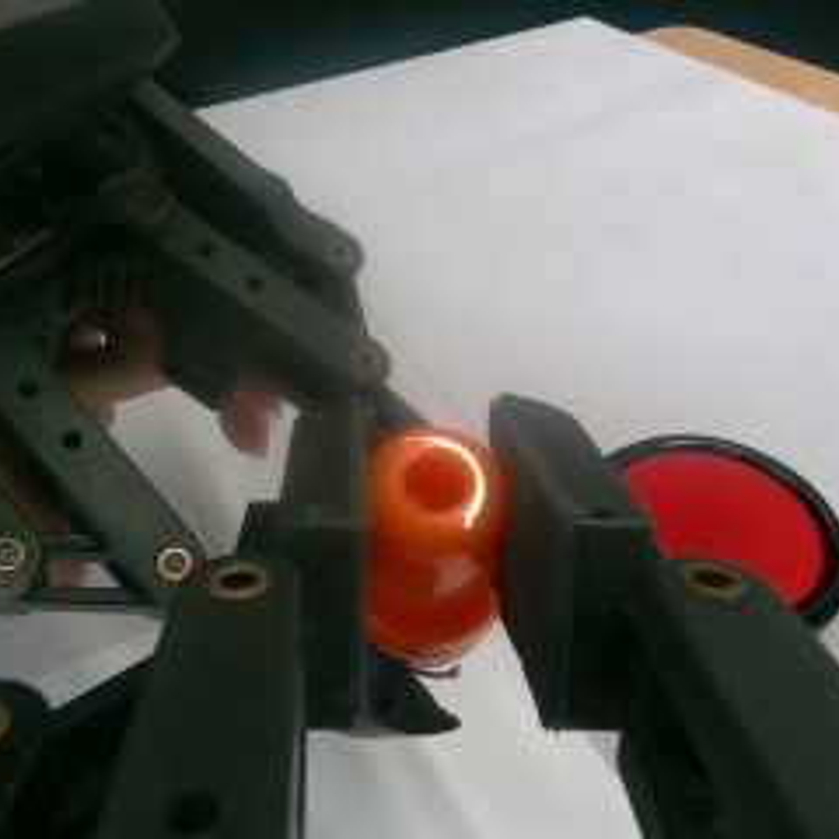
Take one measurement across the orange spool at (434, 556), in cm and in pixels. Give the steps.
True span: about 3.1 cm
Endpoints: (429, 666), (441, 429)
Apparent span = sqrt((441 - 429)^2 + (666 - 429)^2) = 237 px
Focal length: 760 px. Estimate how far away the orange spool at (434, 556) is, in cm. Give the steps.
Depth = focal length * true span / apparent span = 760 * 3.1 / 237 = 9.9 cm
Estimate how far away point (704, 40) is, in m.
0.537
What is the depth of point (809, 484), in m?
0.225
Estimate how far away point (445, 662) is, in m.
0.102
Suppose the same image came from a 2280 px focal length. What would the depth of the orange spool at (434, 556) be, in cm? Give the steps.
Depth = focal length * true span / apparent span = 2280 * 3.1 / 237 = 29.8 cm
